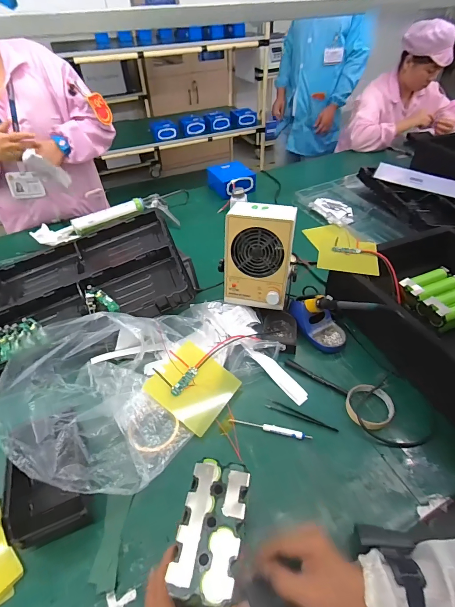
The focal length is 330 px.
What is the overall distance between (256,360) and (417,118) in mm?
1268

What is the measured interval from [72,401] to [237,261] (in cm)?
41.3

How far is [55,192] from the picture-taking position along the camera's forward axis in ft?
3.47

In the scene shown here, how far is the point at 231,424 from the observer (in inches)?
23.17

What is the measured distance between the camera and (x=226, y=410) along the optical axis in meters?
0.60

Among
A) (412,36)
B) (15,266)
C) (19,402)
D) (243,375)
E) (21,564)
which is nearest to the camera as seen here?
(21,564)

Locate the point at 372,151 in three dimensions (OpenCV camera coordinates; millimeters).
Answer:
(616, -644, 1384)

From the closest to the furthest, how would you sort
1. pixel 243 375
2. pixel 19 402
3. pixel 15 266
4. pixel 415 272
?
pixel 19 402
pixel 243 375
pixel 15 266
pixel 415 272

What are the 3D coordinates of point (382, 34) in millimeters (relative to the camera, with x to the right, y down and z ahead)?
(627, -1089, 1325)

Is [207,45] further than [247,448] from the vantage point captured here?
Yes

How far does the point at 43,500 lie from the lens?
0.54 meters

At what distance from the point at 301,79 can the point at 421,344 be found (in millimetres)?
1550

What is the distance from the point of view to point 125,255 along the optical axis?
854 mm

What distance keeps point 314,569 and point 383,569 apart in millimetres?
83

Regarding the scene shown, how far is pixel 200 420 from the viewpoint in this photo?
589 mm

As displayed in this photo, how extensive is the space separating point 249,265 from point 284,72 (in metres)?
1.53

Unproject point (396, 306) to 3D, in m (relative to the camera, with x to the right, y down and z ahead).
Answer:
(0.335, 0.006, 0.647)

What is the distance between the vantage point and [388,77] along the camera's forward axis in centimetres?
132.4

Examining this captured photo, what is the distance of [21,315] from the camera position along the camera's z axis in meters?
0.77

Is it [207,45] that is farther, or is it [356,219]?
[207,45]

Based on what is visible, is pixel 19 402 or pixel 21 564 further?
pixel 19 402

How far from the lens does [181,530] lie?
36.3 cm

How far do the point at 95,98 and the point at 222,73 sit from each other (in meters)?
1.56
